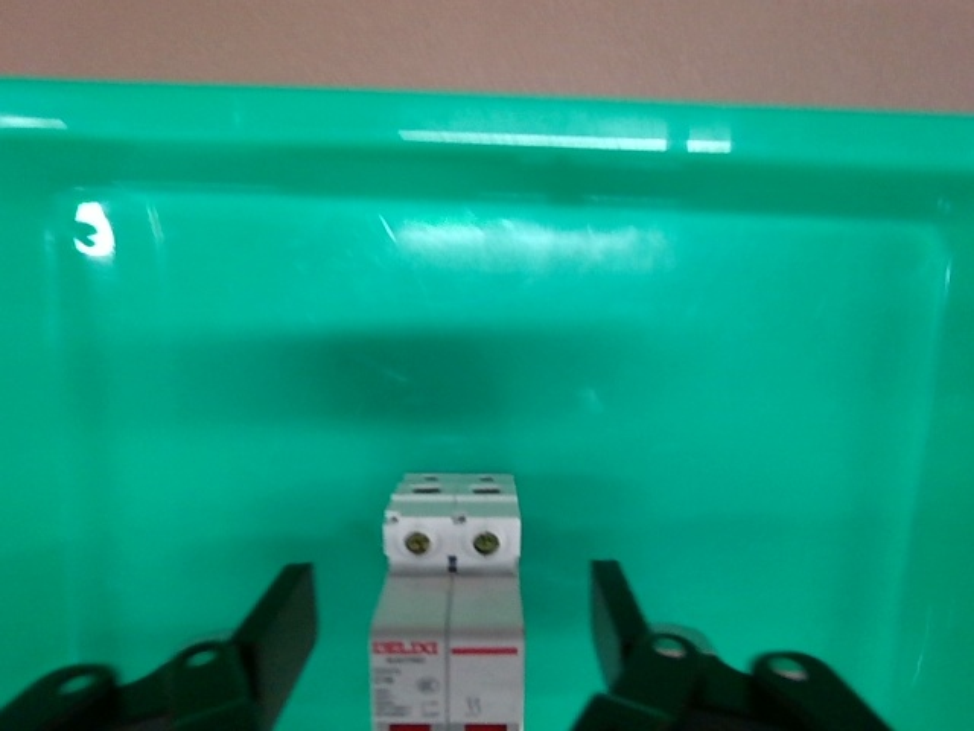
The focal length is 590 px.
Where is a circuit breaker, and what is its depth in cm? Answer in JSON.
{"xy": [449, 609], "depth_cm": 14.1}
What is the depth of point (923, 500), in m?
0.19
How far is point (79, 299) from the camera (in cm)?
18.6
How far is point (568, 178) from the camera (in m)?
0.17
